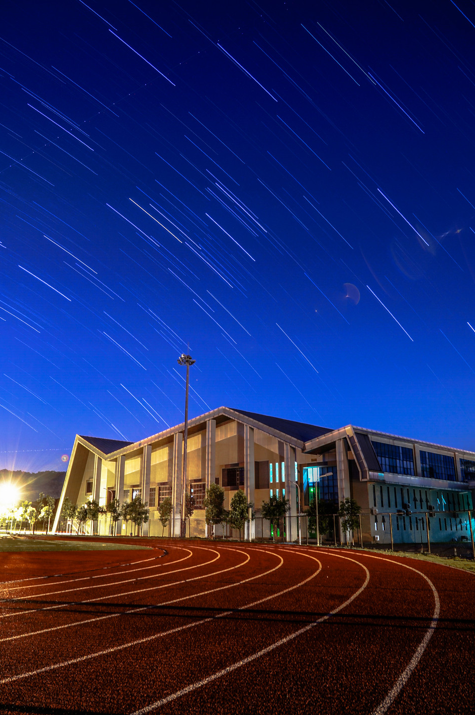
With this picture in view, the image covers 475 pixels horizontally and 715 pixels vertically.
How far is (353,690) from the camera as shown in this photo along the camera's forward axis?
17.1ft

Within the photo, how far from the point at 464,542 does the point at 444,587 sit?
4160 centimetres

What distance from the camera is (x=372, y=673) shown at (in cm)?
583

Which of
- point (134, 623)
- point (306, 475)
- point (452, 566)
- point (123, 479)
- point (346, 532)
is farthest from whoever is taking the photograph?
point (123, 479)

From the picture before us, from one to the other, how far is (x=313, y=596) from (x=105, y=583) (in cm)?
630

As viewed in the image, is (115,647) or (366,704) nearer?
(366,704)

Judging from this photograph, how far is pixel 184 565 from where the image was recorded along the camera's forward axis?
20695 millimetres

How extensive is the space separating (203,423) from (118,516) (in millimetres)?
19167

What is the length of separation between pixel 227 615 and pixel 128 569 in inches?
416

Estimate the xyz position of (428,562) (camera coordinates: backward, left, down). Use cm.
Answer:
(-2259, -837, 912)

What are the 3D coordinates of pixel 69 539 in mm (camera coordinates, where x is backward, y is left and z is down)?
(-53847, 17939, 19569)

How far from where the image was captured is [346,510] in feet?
142

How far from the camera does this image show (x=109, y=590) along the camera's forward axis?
13.0 metres

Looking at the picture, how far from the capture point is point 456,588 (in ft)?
44.5

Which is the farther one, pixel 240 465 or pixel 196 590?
pixel 240 465

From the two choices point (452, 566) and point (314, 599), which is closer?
point (314, 599)

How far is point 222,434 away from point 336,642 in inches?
2107

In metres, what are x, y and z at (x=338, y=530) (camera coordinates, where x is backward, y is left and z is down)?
(-46.39, -9.13, 15.88)

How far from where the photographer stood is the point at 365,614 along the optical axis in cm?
954

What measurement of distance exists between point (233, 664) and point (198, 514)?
5714 cm

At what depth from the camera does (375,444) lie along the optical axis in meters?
50.5

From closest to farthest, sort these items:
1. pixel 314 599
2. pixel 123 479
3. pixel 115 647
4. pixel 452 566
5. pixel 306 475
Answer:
pixel 115 647 < pixel 314 599 < pixel 452 566 < pixel 306 475 < pixel 123 479

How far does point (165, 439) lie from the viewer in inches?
2657
